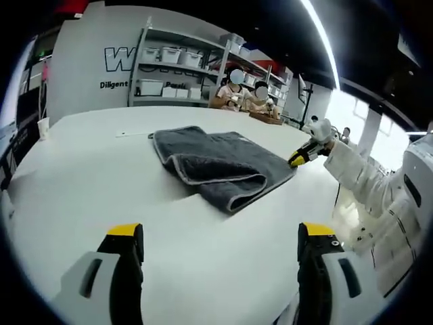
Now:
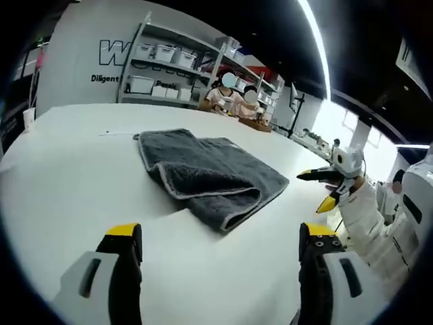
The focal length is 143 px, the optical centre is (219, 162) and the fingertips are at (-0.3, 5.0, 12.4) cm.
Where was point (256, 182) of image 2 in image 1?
[262, 170]
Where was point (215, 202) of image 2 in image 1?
[222, 186]
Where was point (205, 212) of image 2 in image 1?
[212, 195]
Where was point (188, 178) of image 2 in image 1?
[198, 166]
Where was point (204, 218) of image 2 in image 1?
[212, 200]
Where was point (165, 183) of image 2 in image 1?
[178, 171]
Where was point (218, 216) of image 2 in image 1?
[224, 197]
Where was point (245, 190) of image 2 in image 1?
[251, 176]
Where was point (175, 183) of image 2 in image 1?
[187, 171]
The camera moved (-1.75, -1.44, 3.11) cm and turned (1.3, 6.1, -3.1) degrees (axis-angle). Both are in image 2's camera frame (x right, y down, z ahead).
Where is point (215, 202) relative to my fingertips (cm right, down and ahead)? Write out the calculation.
In image 1: (222, 186)
Lens distortion: small
Corrected for the turn = (222, 186) rotated by (-1.3, -6.1, 3.1) degrees = (205, 189)
Disparity in y = 189 − 202 = -13 px
Pixels from centre = 189 − 162 = 27 px
Depth = (focal length × move down − pixels from centre × move ahead) ÷ disparity = (143 × (-1.44) − 27 × 3.11) ÷ (-13) = (-205.92 − 83.97) ÷ (-13) = -289.89 ÷ (-13) = 22.3 cm
Right of the camera ≈ -0.6 cm
Down from the camera ≈ 6.4 cm
From the fingertips = (right, down, depth) − fingertips = (-0.6, 6.4, 22.3) − (-0.3, 5.0, 12.4) = (-0.3, 1.4, 9.9) cm
Between the fingers? no
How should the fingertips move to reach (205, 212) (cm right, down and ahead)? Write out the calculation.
In image 1: (212, 195)
Lens distortion: too large to triangulate
Depth ≈ 20.4 cm
Right of the camera ≈ -2.1 cm
Down from the camera ≈ 7.5 cm
From the fingertips = (right, down, depth) − fingertips = (-2.1, 7.5, 20.4) − (-0.3, 5.0, 12.4) = (-1.8, 2.5, 8.0) cm
Between the fingers? no
